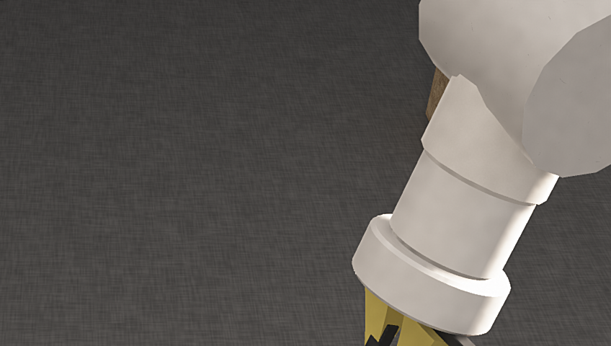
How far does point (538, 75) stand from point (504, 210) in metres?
0.08

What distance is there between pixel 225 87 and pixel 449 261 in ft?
9.13

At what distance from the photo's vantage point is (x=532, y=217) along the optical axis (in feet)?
9.90

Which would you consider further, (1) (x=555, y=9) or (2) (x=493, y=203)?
(2) (x=493, y=203)

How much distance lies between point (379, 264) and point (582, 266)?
237.4 centimetres

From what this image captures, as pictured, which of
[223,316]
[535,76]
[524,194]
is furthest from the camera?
[223,316]

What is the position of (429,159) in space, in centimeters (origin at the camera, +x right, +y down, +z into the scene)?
(6.2, -0.7, 59.1)

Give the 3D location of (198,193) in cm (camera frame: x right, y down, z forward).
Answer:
(-26.1, 5.0, 290.8)

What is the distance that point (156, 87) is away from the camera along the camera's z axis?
3.29 meters

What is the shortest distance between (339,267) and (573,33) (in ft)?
7.37

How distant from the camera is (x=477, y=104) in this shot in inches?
22.36

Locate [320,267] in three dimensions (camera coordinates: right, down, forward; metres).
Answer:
(0.034, 0.216, 2.737)

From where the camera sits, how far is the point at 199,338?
248.7 cm

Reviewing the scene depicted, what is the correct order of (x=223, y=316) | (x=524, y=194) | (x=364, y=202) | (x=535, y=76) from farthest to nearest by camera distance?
(x=364, y=202), (x=223, y=316), (x=524, y=194), (x=535, y=76)

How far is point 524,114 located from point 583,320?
7.439 feet

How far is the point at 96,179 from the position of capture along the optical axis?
9.506 ft

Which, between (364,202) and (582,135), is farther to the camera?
(364,202)

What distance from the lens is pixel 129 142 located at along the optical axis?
3.05 metres

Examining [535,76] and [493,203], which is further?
[493,203]

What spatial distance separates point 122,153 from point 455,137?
2.49m

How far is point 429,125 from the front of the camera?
0.60 meters

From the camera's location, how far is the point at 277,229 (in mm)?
2832

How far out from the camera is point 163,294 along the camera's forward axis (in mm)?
2586
